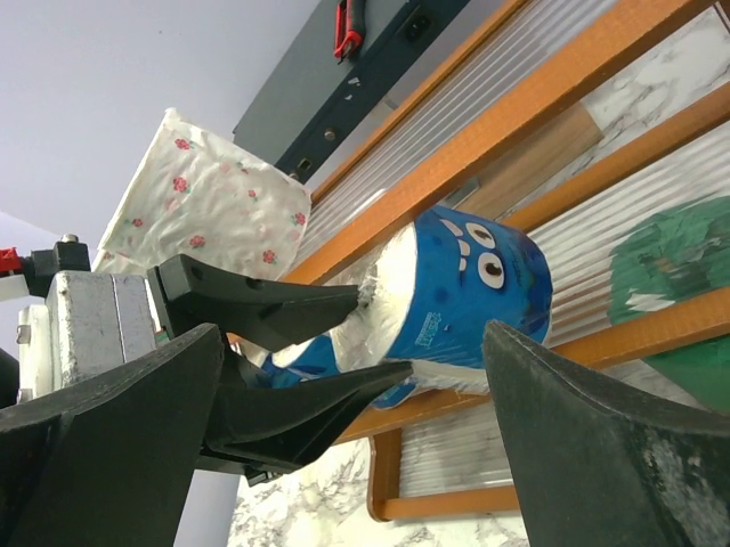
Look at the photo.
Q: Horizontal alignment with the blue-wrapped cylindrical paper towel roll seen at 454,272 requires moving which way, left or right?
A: Right
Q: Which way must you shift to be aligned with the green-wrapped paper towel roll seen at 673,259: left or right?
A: Right
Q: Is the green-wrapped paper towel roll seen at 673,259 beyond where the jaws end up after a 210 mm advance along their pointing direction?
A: Nope
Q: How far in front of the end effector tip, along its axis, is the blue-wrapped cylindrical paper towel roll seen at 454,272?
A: Approximately 68 mm
